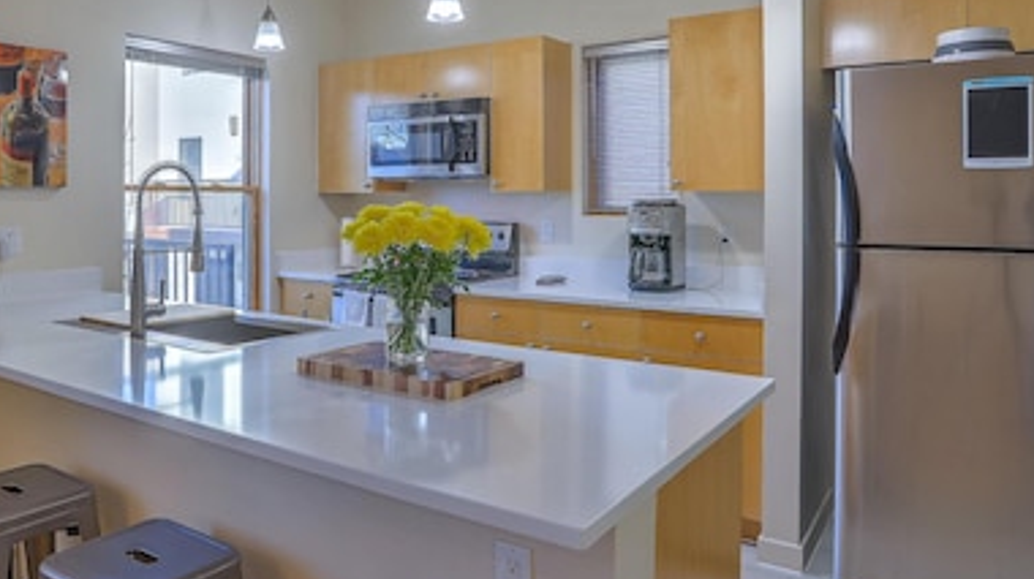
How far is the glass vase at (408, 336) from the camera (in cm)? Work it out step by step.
Endpoints: (419, 303), (415, 372)
Real size ~ 16.3 cm
Size in the image = sqrt((419 - 415)**2 + (372 - 303)**2) = 69 px
Focal length ~ 820 px
Depth = focal length * real size / size in the image = 820 * 16.3 / 69 = 193.7 cm
